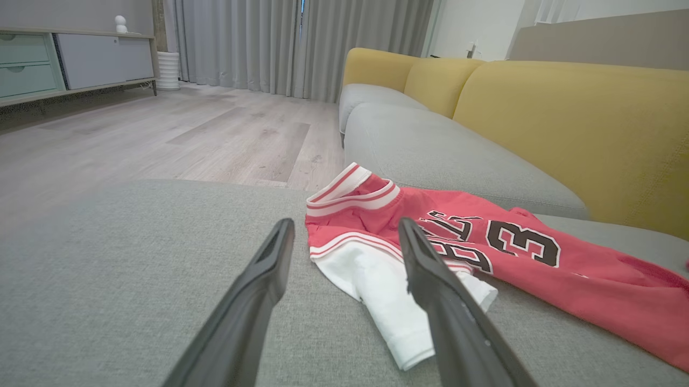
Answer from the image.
Estimate the distance between the camera and the yellow backrest near (570, 129). In m, please. -> 0.766 m.
How far off is the garment near (484, 248) from whoever took this picture? In m, please. -> 0.252 m.
Does the camera see the spot at (103, 159) from a shorter distance than the spot at (401, 36)? -> Yes.
How far is the spot at (148, 244) from where the picture was taken? In m, please. -> 0.243 m.
The spot at (278, 181) — depth? In m, please. -> 1.220 m.
Estimate the true distance between the spot at (278, 181) and the garment near (484, 248). In m, please. -> 1.075 m.
camera to the spot at (118, 156) distance pls
In m, please. -> 1.207 m.
Find the depth of the spot at (53, 190). In m, please. -> 0.901 m.
